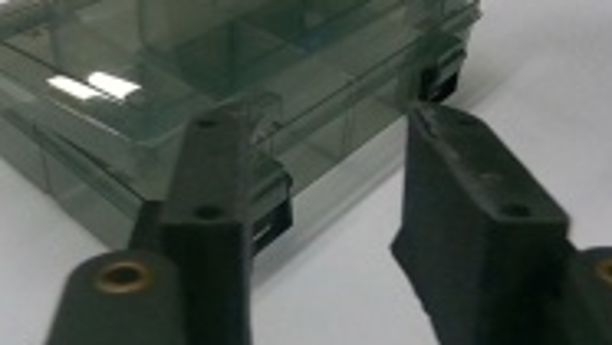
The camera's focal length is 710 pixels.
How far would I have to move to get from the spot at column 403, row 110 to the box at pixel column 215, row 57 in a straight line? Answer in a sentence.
Measured in 3D, the distance from the spot at column 403, row 110 to the box at pixel column 215, row 57 is 8.4 cm.
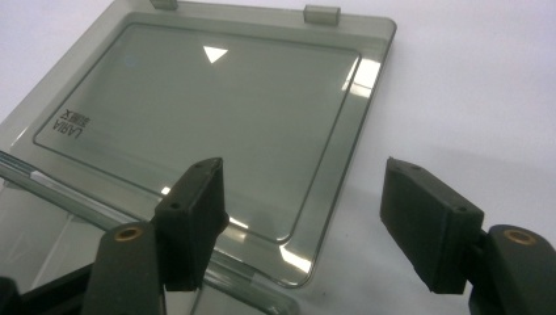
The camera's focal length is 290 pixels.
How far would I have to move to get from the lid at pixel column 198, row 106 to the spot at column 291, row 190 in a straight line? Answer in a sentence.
Measured in 3D, the distance from the lid at pixel column 198, row 106 to the spot at column 291, row 190 is 7.7 cm.
